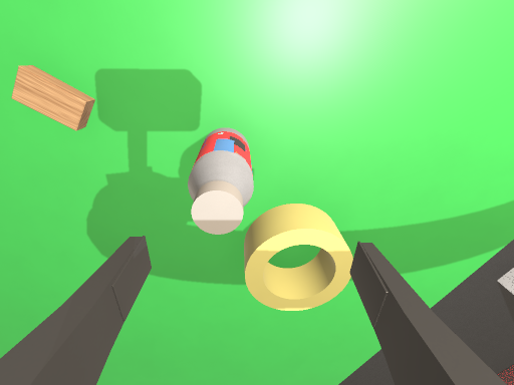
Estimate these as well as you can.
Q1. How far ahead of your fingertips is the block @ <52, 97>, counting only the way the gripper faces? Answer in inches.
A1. Roughly 5.2 inches.

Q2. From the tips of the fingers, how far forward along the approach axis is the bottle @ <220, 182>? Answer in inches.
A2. Roughly 2.1 inches.

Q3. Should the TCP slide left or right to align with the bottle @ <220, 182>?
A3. Left.

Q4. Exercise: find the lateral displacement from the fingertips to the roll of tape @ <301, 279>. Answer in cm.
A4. Right by 5.5 centimetres.

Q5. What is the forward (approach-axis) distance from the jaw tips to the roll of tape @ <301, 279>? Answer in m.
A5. Roughly 0.140 metres.

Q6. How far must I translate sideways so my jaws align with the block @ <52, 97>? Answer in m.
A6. Left by 0.161 metres.

